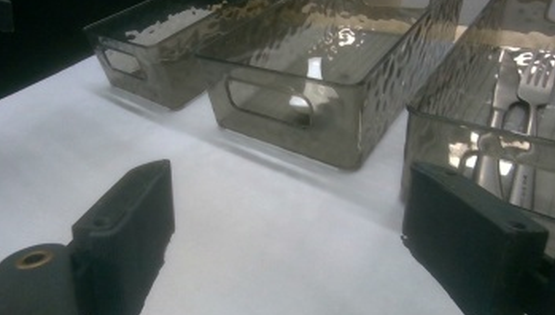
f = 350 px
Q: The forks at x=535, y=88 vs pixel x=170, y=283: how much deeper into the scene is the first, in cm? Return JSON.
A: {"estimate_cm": 9.7}
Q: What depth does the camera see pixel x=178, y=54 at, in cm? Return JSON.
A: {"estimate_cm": 35.2}
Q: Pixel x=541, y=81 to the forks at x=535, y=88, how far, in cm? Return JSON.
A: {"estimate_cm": 1.3}
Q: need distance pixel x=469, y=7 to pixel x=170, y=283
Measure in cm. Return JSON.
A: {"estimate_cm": 43.1}
